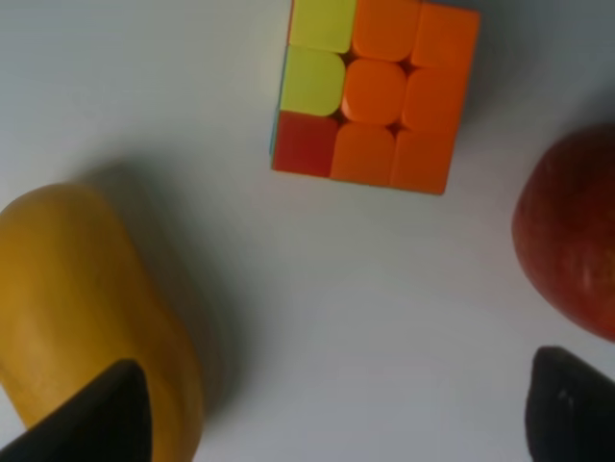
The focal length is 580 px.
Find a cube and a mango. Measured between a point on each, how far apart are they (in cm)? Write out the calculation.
Cube: at (375, 91), depth ≈ 17.9 cm
Mango: at (87, 319), depth ≈ 19.6 cm
Difference in the image plane ≈ 11.8 cm
Depth difference = 19.6 - 17.9 = 1.7 cm
Distance = √(difference in the image plane² + depth difference²) = √(11.8² + 1.7²) = 11.9 cm
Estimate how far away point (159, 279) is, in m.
0.246
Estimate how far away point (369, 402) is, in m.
0.262
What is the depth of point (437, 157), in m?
0.183
